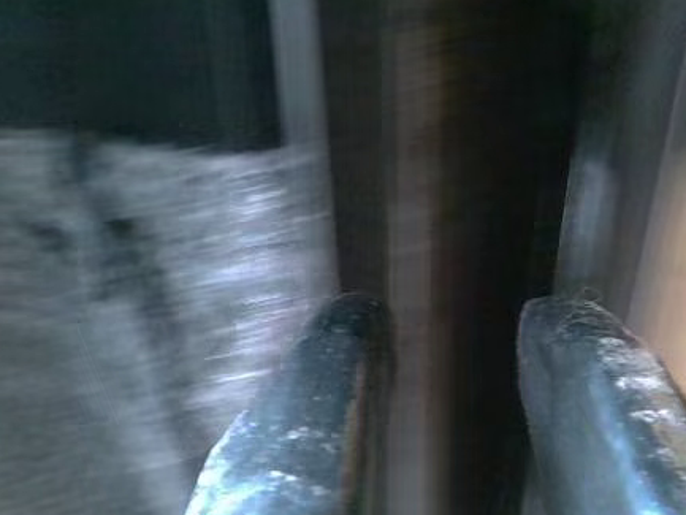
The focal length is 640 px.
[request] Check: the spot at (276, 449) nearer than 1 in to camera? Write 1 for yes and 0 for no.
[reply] 0
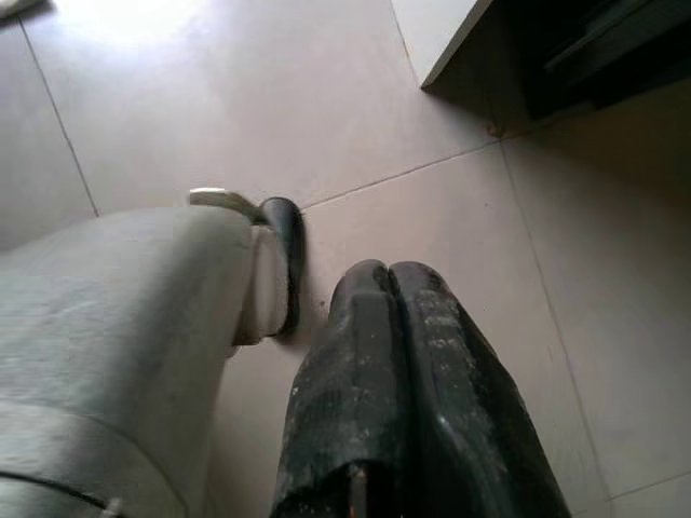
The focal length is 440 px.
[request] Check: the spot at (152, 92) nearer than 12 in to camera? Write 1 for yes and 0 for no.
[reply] 0
